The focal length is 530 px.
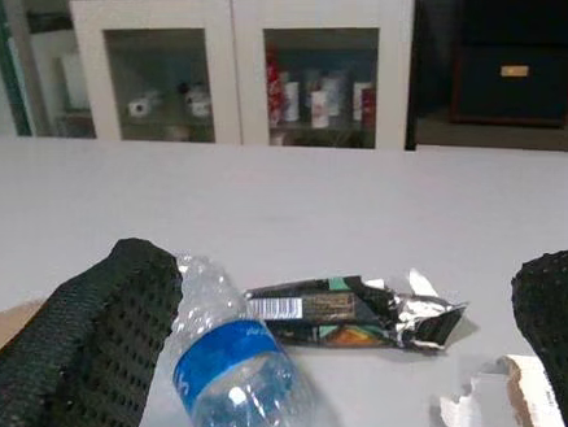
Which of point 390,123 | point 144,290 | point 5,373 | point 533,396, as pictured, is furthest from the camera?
point 390,123

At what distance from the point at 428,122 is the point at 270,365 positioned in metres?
0.898

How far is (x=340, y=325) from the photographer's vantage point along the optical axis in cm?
27.4

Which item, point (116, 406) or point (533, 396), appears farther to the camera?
point (533, 396)

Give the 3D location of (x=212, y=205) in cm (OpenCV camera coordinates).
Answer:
(-6.4, -0.6, 46.7)

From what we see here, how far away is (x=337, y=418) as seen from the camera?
0.238 metres

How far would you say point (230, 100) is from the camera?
1083mm

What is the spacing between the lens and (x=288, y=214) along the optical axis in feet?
1.447

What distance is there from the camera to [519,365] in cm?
22.3

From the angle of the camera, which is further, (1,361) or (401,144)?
(401,144)

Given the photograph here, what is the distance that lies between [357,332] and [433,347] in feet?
0.133

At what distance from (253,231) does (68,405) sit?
0.351m

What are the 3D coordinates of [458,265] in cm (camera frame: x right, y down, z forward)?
(11.9, 3.6, 34.6)

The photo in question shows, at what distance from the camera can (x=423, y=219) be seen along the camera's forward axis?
0.416 meters

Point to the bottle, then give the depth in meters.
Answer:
(240, 397), 0.206 meters

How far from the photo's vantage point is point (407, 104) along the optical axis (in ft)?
3.308

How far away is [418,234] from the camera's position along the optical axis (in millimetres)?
392

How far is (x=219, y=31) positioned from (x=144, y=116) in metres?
0.287
